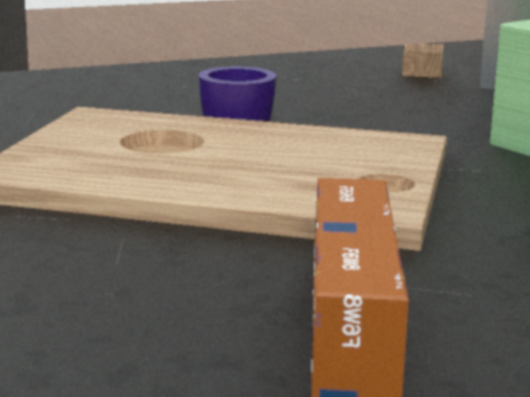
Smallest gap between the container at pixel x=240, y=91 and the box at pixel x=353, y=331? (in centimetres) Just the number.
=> 17.8
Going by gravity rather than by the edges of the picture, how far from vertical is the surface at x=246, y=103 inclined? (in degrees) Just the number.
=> 6
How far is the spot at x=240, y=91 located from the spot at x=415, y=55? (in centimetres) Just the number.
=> 17.2
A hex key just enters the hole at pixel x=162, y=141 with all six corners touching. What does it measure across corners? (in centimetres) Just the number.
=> 4.1
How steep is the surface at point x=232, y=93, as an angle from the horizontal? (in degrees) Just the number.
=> 87
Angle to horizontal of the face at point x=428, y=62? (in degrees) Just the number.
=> 90
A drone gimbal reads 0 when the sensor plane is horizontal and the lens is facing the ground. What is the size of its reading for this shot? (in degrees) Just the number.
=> 70
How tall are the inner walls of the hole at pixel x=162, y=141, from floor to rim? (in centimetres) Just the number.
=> 0.8
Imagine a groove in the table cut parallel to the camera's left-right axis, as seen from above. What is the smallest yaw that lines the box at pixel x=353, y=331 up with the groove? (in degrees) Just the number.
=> 87
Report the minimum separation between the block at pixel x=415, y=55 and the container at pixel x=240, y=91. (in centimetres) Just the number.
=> 13.3
